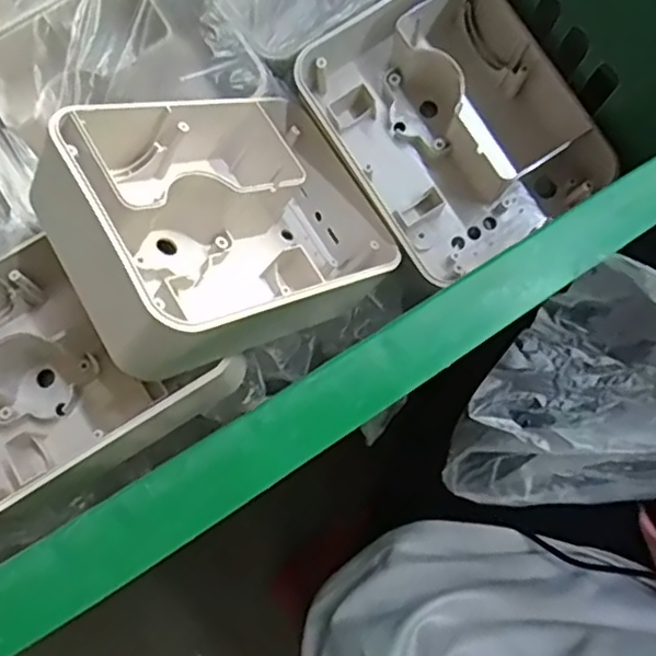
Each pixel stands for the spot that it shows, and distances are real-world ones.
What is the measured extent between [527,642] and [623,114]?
26.1 cm

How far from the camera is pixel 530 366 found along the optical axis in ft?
0.788

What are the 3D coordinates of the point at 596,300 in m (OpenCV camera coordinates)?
(0.087, -0.009, 0.230)

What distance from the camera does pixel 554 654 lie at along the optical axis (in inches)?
14.11

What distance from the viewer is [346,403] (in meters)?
0.213

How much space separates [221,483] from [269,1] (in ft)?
0.743

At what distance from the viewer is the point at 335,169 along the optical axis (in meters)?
0.317

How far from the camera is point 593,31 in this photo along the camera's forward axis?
0.276m

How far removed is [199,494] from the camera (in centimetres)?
20.8

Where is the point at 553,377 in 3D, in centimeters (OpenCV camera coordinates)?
(7.6, 1.6, 23.9)

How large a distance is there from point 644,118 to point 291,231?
15.7cm

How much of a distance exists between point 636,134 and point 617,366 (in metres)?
0.111

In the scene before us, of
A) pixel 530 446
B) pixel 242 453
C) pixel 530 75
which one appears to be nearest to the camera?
pixel 242 453

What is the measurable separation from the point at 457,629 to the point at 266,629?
660mm

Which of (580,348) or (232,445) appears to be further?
(580,348)

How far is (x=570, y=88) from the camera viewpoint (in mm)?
300

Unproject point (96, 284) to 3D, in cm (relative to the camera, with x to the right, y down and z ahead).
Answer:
(-8.5, -1.6, 25.5)

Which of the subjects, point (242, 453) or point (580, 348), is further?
point (580, 348)

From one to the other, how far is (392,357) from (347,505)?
29.77 inches

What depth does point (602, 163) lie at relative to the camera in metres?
0.308

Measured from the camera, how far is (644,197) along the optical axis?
8.91 inches

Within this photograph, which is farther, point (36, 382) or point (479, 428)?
point (36, 382)

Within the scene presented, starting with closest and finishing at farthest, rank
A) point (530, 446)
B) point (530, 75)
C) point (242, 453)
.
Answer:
point (242, 453), point (530, 446), point (530, 75)
